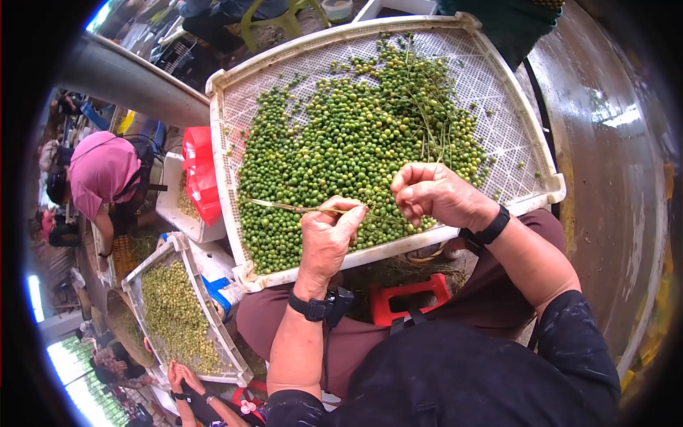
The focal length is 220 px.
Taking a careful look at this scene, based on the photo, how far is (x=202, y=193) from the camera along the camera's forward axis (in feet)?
1.749

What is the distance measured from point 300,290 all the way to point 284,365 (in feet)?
0.462

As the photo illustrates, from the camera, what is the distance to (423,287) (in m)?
0.756

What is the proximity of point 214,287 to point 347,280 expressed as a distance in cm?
52.1

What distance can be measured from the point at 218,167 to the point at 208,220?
25.6 cm

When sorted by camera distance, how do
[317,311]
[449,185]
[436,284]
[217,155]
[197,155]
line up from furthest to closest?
1. [436,284]
2. [197,155]
3. [217,155]
4. [317,311]
5. [449,185]

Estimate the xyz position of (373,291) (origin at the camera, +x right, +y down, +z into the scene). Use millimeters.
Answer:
(68, 259, 824)

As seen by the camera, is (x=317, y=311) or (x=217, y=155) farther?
(x=217, y=155)

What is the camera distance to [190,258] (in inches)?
23.28

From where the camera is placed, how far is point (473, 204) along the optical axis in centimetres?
26.3

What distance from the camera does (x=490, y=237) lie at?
288 millimetres

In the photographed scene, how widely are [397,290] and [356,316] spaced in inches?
8.61

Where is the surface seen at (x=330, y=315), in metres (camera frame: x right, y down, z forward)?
(-0.043, 0.153, 0.345)

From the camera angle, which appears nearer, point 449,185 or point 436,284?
point 449,185

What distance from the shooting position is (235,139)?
46.9cm

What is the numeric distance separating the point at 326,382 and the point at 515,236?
0.449 meters

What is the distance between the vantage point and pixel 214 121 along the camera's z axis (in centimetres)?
43.0

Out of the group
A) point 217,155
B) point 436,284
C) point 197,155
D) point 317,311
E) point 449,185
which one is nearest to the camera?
point 449,185

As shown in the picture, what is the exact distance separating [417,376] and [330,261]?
8.05 inches

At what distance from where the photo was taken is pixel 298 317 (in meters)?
0.299

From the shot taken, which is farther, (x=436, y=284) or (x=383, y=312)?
(x=436, y=284)

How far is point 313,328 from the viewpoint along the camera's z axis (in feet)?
1.029

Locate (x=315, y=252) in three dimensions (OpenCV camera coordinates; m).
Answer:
(-0.053, 0.036, 0.282)
